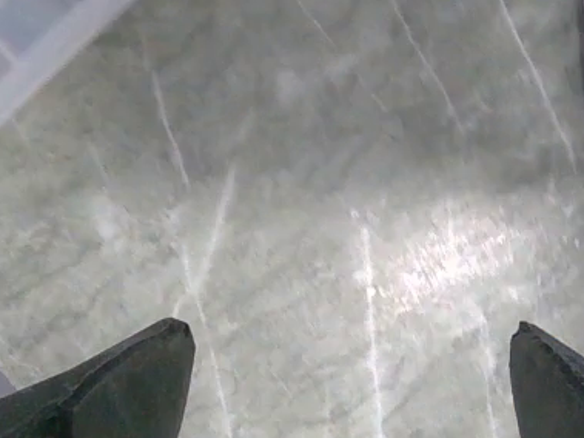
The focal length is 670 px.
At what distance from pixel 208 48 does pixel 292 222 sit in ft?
0.170

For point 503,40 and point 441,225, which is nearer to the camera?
point 503,40

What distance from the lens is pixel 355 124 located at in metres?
0.179

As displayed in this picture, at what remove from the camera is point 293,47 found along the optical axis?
6.84 inches

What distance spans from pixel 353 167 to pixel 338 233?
0.020m

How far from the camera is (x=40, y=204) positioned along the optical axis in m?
0.203

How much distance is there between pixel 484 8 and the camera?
16.2 centimetres

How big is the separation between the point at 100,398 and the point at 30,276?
0.397 ft

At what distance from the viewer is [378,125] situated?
0.583 ft

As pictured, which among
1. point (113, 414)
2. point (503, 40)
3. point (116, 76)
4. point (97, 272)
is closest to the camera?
point (113, 414)

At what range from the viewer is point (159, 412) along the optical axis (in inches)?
5.12

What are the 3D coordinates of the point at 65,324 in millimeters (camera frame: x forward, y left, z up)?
(219, 71, -34)

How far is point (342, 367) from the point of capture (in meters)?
0.209

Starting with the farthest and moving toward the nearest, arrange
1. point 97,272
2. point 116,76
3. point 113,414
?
point 97,272 > point 116,76 > point 113,414

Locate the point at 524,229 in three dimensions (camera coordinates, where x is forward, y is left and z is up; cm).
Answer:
(18.2, -6.6, -0.3)

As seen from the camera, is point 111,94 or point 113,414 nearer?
point 113,414

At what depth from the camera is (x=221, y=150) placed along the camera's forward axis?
188 millimetres

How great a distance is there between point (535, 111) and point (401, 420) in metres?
0.108

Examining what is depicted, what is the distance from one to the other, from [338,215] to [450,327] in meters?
0.050

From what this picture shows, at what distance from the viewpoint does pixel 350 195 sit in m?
0.187

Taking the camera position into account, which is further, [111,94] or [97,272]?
[97,272]

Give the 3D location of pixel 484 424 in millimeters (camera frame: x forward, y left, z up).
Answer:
(210, -64, -68)

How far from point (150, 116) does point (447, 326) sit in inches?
4.12
